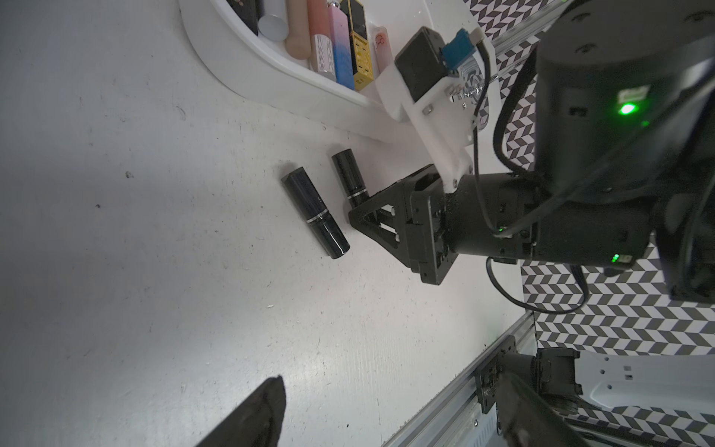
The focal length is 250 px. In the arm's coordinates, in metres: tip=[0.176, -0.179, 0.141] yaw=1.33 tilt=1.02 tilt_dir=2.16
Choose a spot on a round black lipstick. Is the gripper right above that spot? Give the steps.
Round black lipstick: pixel (349, 176)
Going straight down, the gripper lands at: (247, 342)
Error right in the image ≈ 0.073 m
Error up in the image ≈ 0.138 m
Image right, in the arm's axes = (cos(yaw), sin(yaw)) = (cos(1.33), sin(1.33)) = (0.238, 0.971)
Image up, in the arm's axes = (-sin(yaw), cos(yaw)) = (-0.971, 0.238)
Move = error right × image right + error up × image up = 0.073 × (0.238, 0.971) + 0.138 × (-0.971, 0.238) = (-0.117, 0.104) m
Target = tip + move = (0.176, -0.179) + (-0.117, 0.104) = (0.059, -0.075) m
Length of the move = √((-0.117)² + 0.104²) = 0.157 m
Lined up (within 0.02 m)? 0.157 ≥ 0.02, so no
